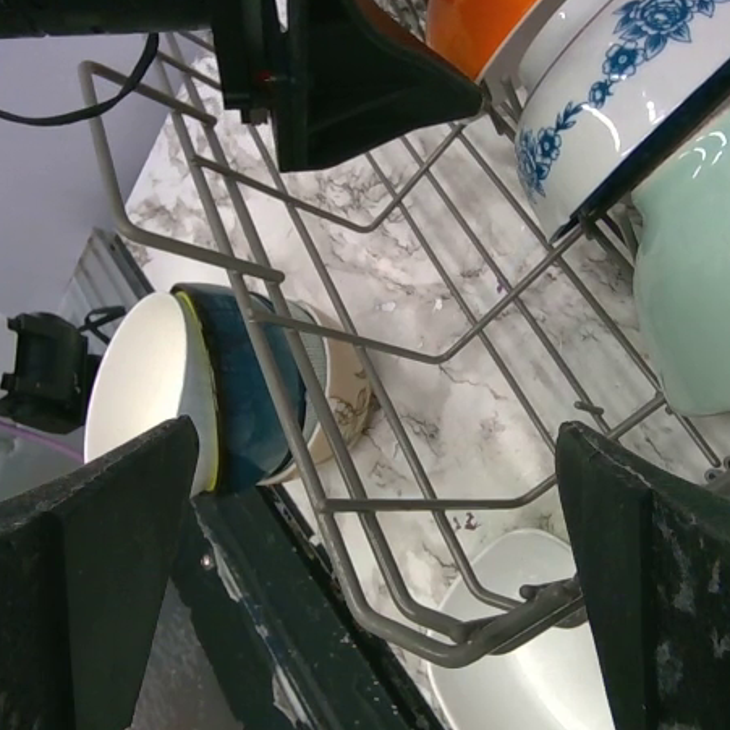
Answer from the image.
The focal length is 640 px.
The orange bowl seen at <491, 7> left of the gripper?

no

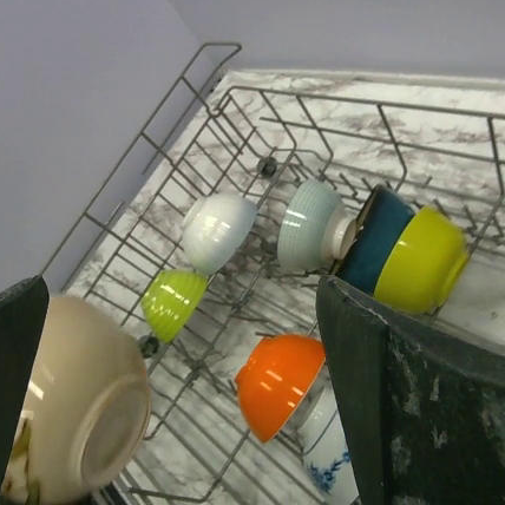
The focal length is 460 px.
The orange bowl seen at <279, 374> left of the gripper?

no

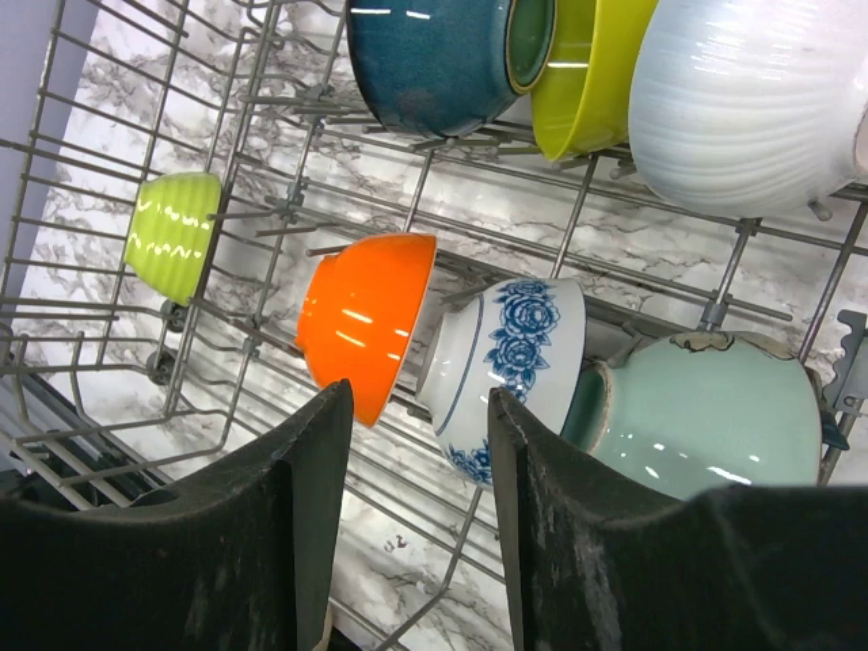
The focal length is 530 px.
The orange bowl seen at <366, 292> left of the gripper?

yes

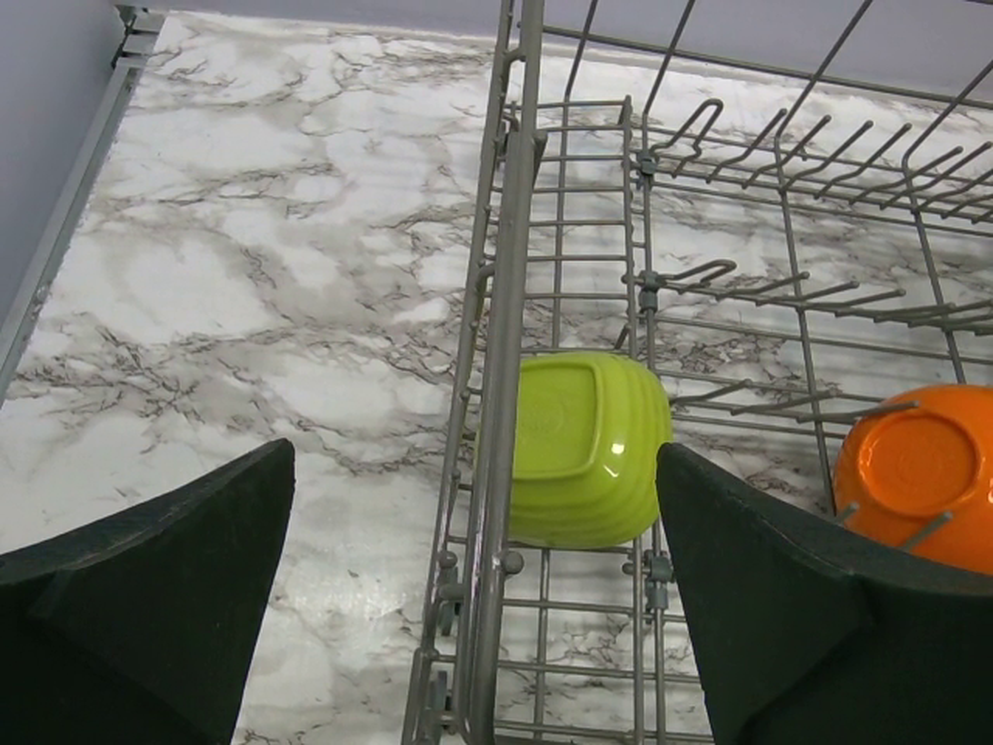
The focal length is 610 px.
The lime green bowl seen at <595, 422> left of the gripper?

no

